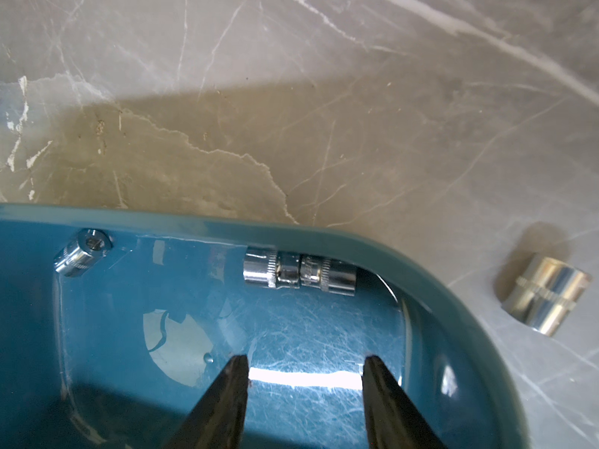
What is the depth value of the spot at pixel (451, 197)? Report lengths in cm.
11 cm

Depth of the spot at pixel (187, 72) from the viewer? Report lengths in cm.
14 cm

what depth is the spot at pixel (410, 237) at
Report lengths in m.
0.12 m

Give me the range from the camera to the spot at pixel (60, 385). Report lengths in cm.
17 cm

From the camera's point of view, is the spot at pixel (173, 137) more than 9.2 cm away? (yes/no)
yes

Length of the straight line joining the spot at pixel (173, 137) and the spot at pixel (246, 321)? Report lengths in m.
0.10 m

